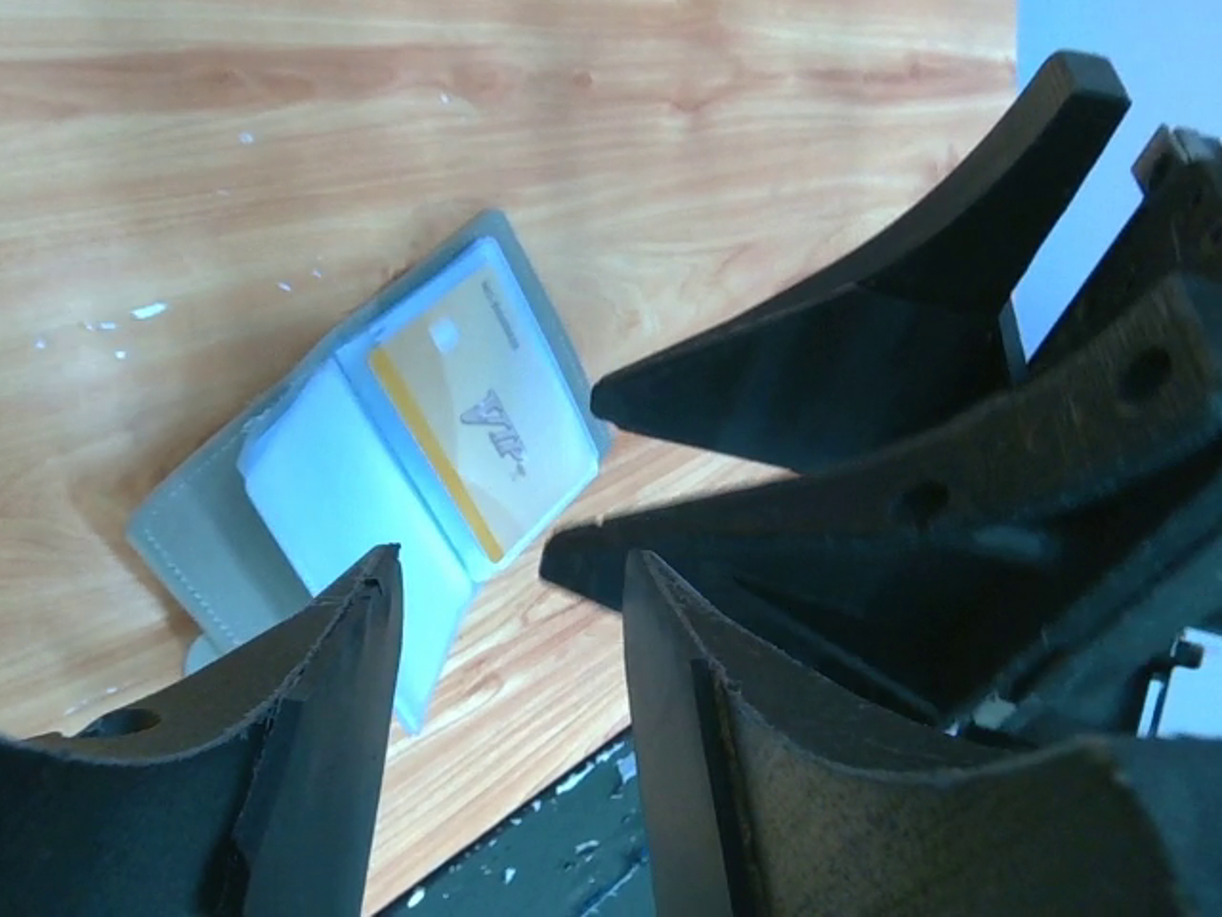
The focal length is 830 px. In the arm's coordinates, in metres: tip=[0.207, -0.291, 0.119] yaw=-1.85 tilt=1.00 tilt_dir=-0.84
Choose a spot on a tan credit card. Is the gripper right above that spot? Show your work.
Tan credit card: at (466, 373)
Where the gripper would land: (279, 500)
Gap right in the picture ≈ 0.063 m
Gap up in the picture ≈ 0.036 m
Picture right, in the arm's axes = (cos(yaw), sin(yaw)) = (cos(-1.85), sin(-1.85)) = (-0.276, -0.961)
Picture up, in the arm's axes = (-sin(yaw), cos(yaw)) = (0.961, -0.276)
Move = gap right × picture right + gap up × picture up = 0.063 × (-0.276, -0.961) + 0.036 × (0.961, -0.276) = (0.017, -0.070) m
Target = tip + move = (0.207, -0.291) + (0.017, -0.070) = (0.224, -0.361) m
Length of the move = √(0.017² + (-0.070)²) = 0.072 m
Lined up (within 0.02 m)? 0.072 ≥ 0.02, so no
